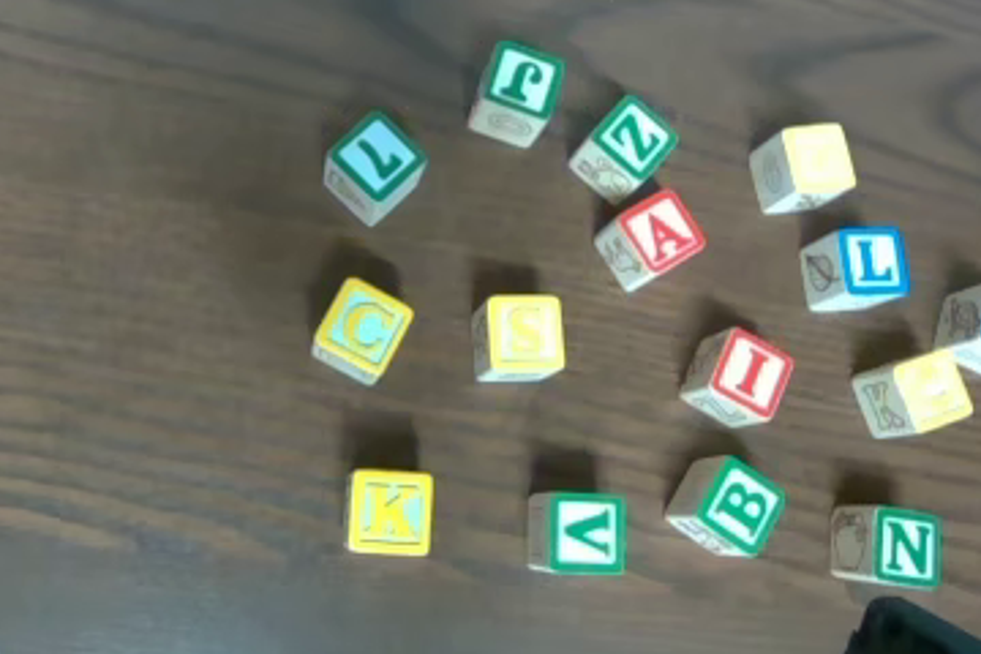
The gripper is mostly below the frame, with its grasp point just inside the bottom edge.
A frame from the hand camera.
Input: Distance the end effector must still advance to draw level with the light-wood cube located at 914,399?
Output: 0.252 metres.
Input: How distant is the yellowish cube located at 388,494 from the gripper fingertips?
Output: 0.237 metres.
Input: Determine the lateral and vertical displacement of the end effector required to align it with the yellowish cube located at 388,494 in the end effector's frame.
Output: Left by 0.010 metres / down by 0.126 metres.
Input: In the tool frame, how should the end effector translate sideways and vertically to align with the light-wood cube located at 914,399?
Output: Right by 0.211 metres / down by 0.115 metres.
